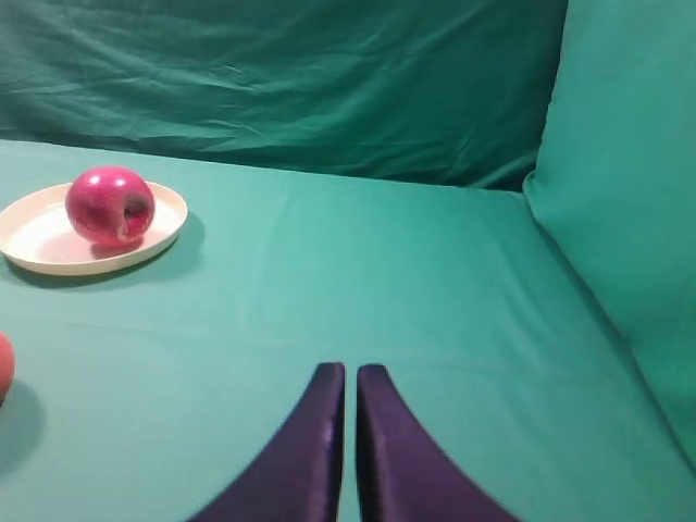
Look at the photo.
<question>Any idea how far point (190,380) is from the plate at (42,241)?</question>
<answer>The distance of point (190,380) from the plate at (42,241) is about 0.256 m.</answer>
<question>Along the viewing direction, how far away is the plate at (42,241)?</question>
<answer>In camera coordinates, the plate at (42,241) has a depth of 0.547 m.</answer>
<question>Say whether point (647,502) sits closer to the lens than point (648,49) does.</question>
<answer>Yes</answer>
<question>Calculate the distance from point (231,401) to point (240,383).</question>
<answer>The estimated distance from point (240,383) to point (231,401) is 0.018 m.</answer>
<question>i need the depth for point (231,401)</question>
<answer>From the viewpoint of this photo, point (231,401) is 0.396 m away.</answer>
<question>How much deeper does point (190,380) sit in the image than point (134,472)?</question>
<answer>The distance from the camera to point (190,380) exceeds that to point (134,472) by 0.068 m.</answer>
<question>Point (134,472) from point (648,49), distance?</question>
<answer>Point (134,472) and point (648,49) are 0.508 m apart.</answer>
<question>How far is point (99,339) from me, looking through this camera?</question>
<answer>The depth of point (99,339) is 0.441 m.</answer>
